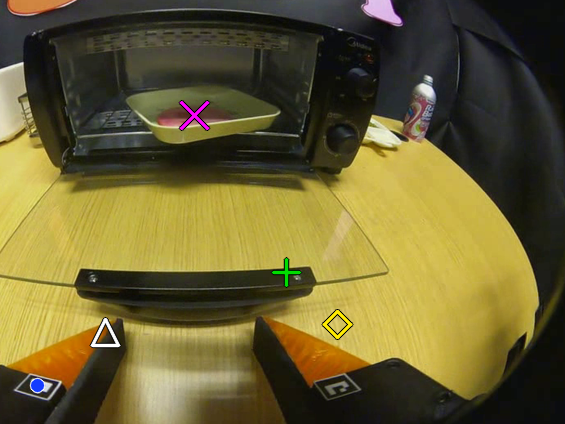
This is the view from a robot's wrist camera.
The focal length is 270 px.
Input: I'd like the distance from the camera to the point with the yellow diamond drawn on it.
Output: About 164 mm.
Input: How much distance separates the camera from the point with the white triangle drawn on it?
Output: Roughly 98 mm from the viewpoint.
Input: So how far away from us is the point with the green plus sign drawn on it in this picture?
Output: About 144 mm from the camera.
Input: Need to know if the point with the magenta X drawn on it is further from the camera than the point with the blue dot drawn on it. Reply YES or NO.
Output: YES
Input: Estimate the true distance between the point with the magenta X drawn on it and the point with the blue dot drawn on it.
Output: About 263 mm.
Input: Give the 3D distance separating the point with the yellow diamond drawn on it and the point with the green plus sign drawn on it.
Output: approx 65 mm
